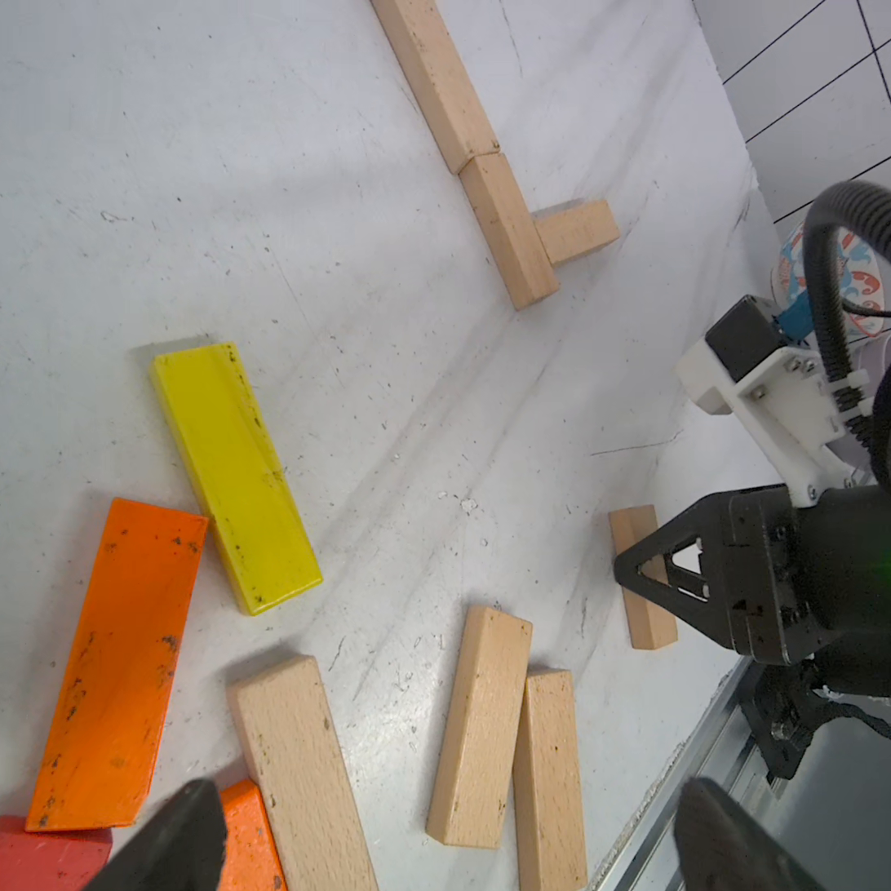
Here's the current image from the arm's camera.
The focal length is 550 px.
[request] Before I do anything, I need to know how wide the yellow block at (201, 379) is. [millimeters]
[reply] Around 30mm, I'd say.
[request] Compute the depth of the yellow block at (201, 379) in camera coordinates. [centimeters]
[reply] The yellow block at (201, 379) sits about 19.1cm away.
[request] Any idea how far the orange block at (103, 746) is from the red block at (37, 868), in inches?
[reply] About 1.2in, straight-line.
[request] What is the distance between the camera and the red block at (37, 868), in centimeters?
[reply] Somewhere near 14.7cm.
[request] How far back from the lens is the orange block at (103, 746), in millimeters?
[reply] 160mm or so.
